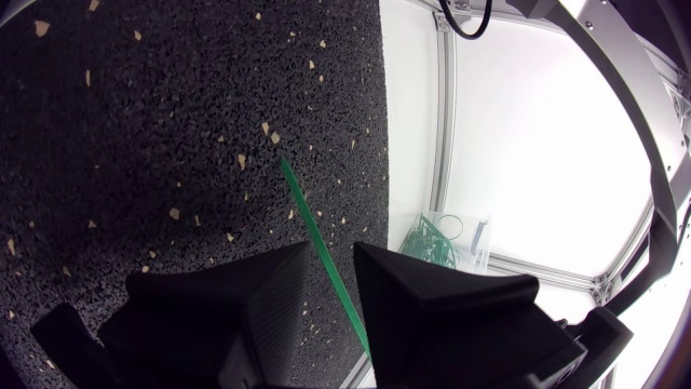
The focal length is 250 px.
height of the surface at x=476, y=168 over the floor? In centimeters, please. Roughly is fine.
10 cm
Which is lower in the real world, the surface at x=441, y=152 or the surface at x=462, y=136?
the surface at x=441, y=152
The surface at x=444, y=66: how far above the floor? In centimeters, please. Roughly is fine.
0 cm
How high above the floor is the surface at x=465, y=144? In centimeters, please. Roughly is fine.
6 cm
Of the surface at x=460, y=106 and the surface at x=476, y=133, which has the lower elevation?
the surface at x=460, y=106
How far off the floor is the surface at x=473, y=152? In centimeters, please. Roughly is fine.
8 cm
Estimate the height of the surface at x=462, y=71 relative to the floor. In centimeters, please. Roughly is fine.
4 cm
